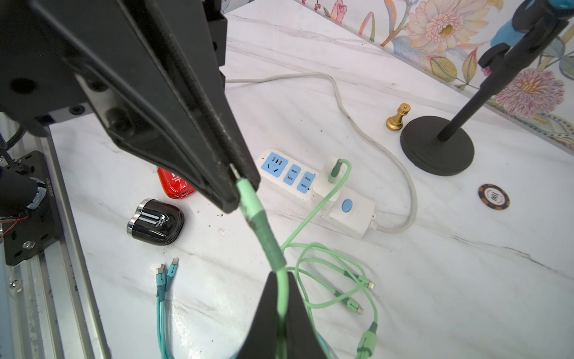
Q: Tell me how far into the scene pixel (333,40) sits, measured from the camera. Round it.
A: approximately 52 cm
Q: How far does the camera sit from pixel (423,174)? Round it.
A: approximately 34 cm
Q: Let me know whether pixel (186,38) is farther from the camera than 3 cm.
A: yes
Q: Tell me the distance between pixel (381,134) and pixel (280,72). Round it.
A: approximately 26 cm
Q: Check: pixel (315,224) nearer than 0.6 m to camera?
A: yes
